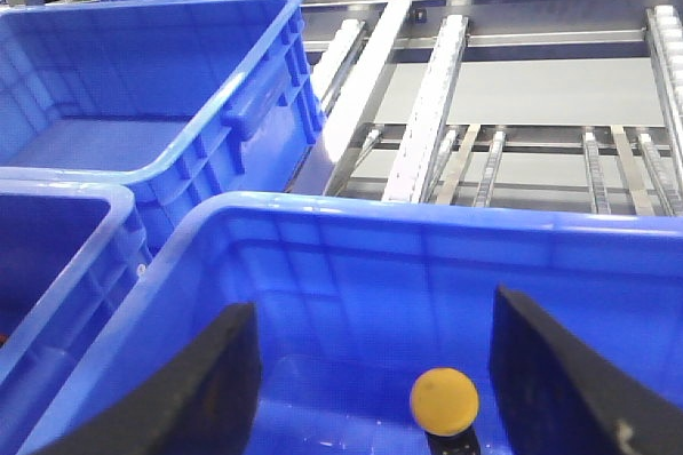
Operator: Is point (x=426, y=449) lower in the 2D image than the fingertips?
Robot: Yes
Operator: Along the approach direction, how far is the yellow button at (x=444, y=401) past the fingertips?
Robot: 16.1 cm
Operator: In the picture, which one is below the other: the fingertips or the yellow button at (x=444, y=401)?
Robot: The yellow button at (x=444, y=401)
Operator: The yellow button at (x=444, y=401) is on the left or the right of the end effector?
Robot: Right
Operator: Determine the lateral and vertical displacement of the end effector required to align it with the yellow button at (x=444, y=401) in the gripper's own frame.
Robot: Right by 4.3 cm; down by 15.8 cm
